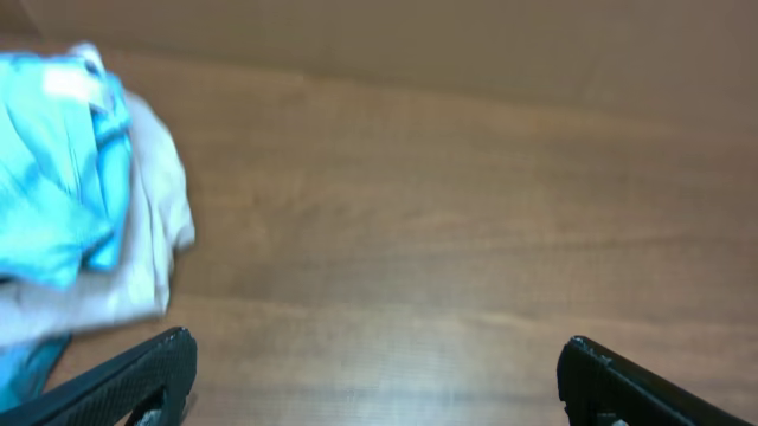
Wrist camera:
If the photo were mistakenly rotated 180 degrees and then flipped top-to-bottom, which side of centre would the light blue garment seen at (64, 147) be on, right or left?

right

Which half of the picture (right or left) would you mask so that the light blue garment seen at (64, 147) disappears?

left

